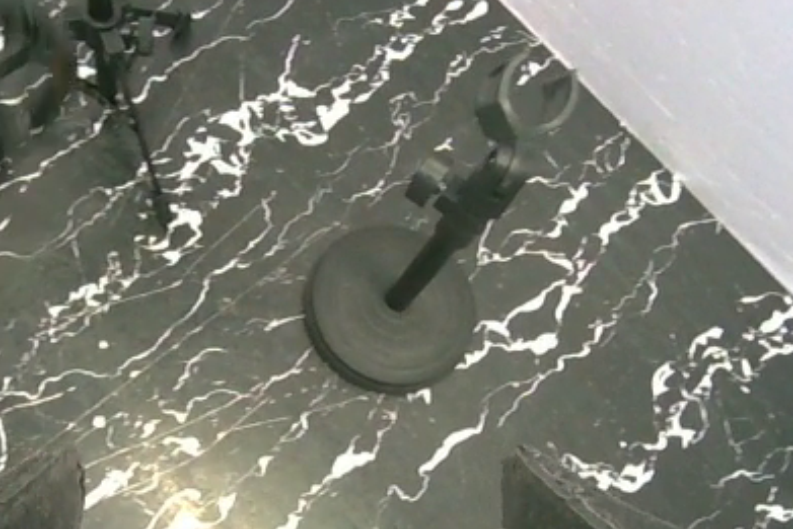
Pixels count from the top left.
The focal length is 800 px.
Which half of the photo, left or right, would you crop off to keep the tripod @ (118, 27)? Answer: right
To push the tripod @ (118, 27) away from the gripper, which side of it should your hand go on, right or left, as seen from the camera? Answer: right
